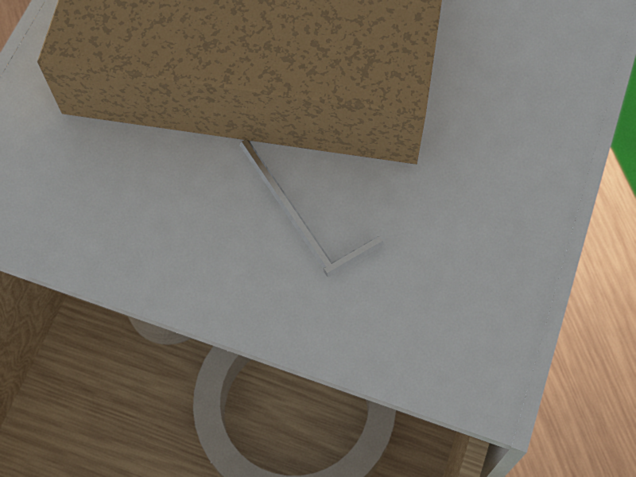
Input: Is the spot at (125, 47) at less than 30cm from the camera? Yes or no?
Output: no
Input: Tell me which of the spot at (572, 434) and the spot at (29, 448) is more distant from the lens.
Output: the spot at (572, 434)
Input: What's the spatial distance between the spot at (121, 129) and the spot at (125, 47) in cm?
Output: 4.3cm
